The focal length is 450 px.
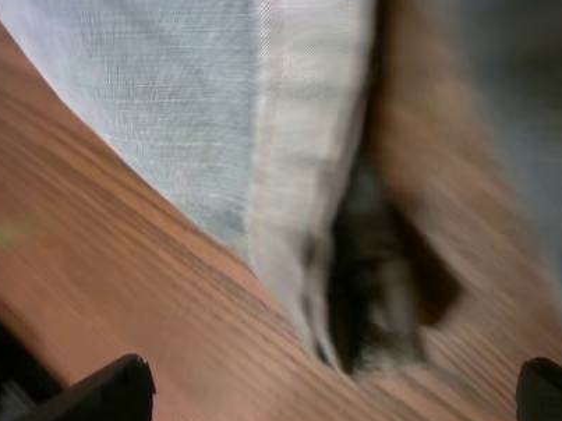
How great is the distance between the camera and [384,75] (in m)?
0.128

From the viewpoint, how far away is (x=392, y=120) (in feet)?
0.430

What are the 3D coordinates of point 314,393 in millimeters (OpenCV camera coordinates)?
(14, 75, 183)

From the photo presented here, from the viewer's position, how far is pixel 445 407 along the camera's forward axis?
153 millimetres

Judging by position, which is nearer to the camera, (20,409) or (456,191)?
(456,191)

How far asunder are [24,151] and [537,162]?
22.6 cm

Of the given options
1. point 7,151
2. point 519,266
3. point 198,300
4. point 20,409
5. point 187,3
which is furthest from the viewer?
point 20,409

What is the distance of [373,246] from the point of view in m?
0.137

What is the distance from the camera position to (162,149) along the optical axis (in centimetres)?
18.2

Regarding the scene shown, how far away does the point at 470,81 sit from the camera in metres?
0.116

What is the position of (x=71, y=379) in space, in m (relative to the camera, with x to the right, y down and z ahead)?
(-0.124, 0.102, 0.285)

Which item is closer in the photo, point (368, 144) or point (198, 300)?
point (368, 144)

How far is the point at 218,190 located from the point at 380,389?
0.314 ft

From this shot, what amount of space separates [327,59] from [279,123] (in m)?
0.024

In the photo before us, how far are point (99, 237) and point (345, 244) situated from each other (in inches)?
5.32

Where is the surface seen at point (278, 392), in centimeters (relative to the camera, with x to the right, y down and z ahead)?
(-0.1, 7.8, 19.4)

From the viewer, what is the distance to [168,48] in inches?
6.56

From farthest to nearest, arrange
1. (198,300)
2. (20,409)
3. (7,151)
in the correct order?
(20,409)
(7,151)
(198,300)

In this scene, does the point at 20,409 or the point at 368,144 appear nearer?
the point at 368,144

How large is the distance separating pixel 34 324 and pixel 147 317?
0.337 feet

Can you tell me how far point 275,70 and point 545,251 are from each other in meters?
0.095

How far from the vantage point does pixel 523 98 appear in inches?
4.36

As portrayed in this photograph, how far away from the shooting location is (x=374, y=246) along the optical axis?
13.6cm
